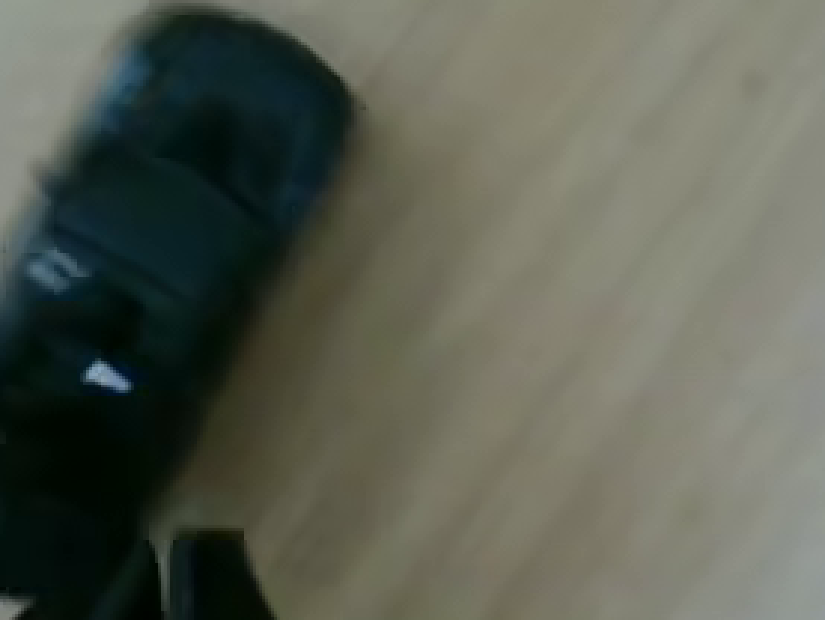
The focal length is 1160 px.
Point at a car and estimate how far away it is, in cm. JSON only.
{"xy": [129, 302], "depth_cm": 12.2}
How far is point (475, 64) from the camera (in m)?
0.133
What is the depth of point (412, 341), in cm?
13.4
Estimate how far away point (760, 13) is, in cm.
12.8
